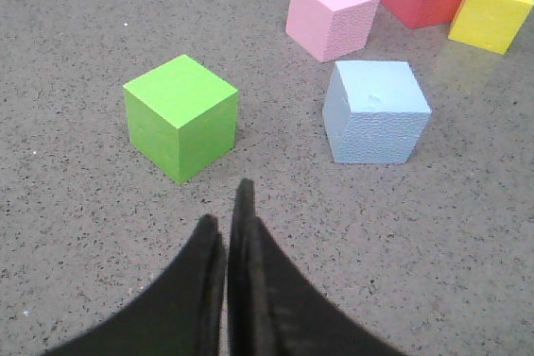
the green cube at (181, 108) width estimate: 0.090 metres
closer: the green cube at (181, 108) or the pink cube at (333, 8): the green cube
the yellow cube at (496, 4) distance from lens: 0.472 metres
